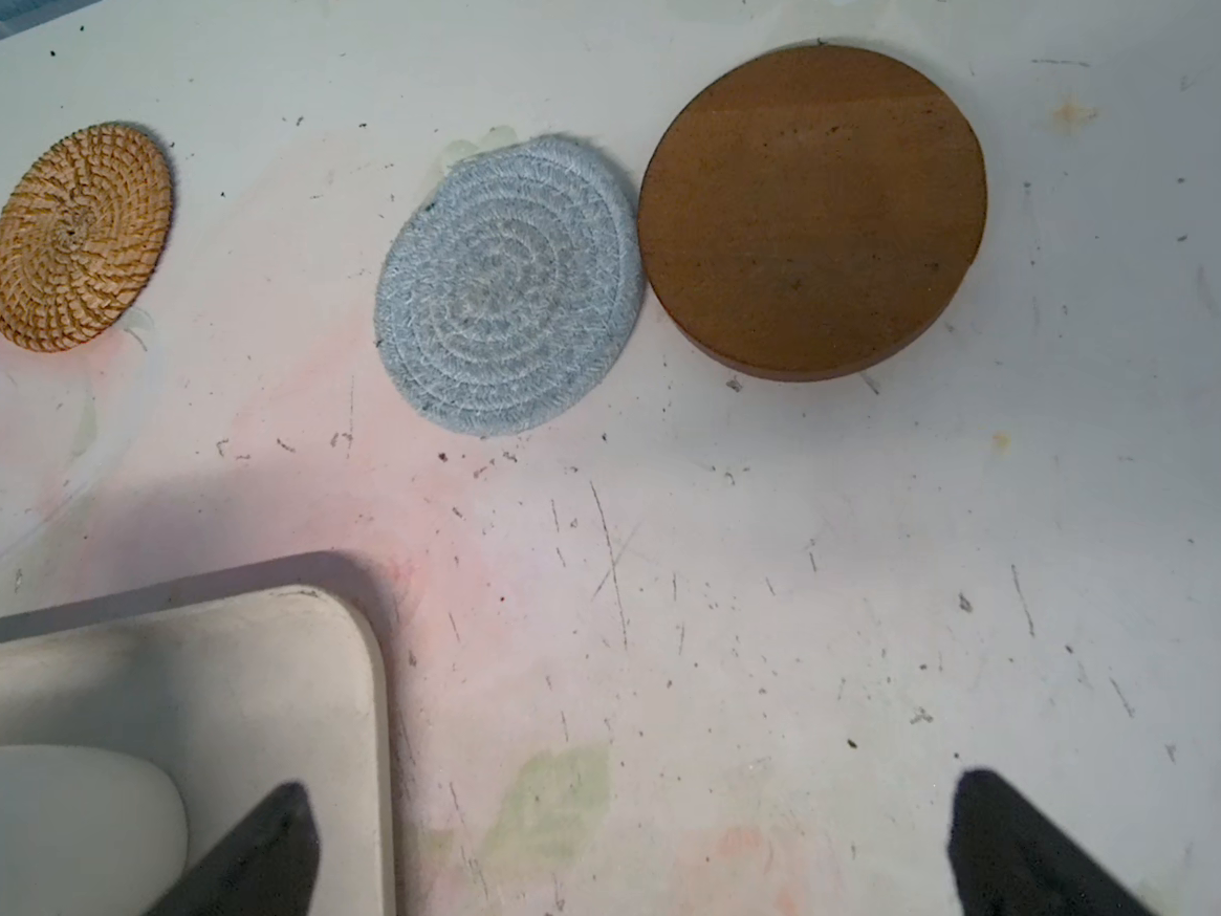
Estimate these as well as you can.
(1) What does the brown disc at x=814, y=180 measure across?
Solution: 11 centimetres
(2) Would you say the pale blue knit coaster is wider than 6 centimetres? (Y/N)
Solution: Y
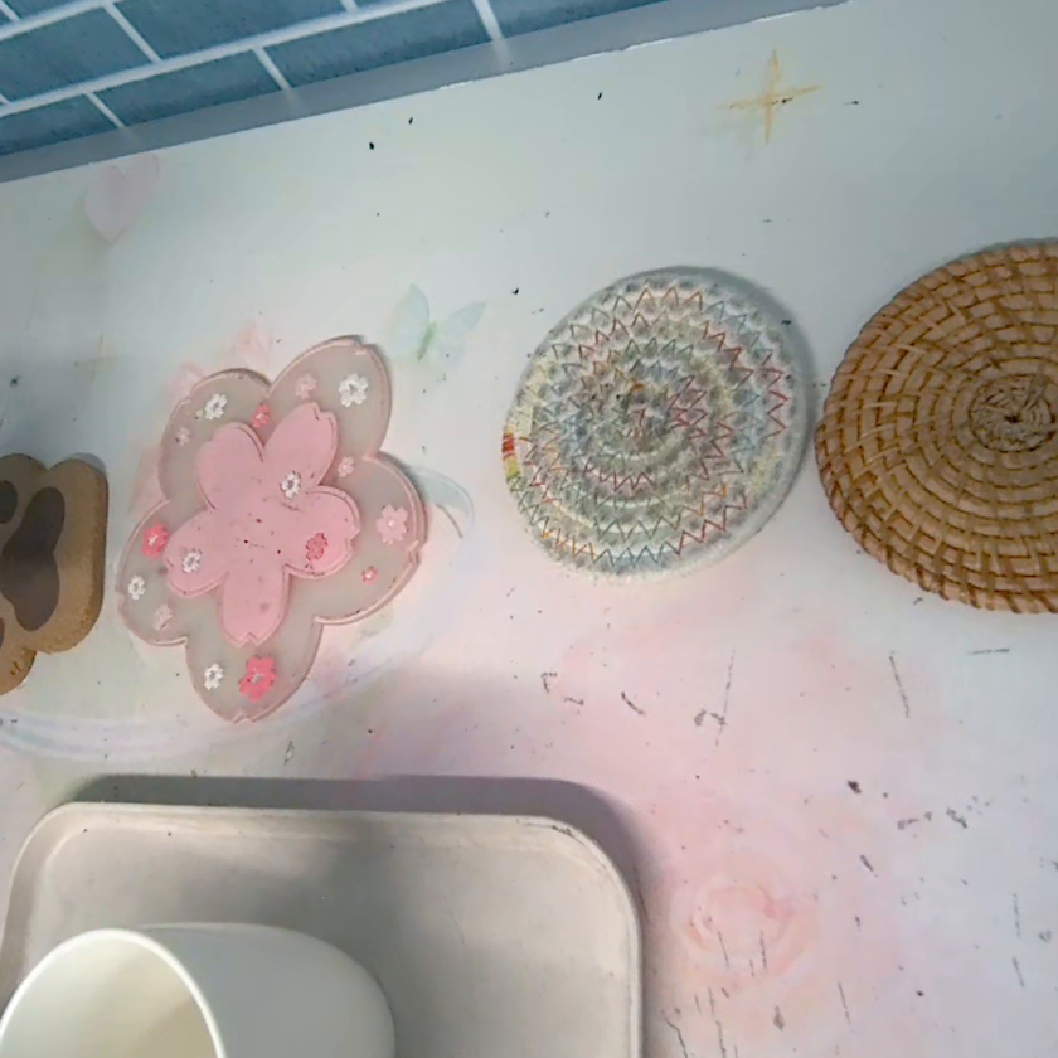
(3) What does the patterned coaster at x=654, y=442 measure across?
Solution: 11 centimetres
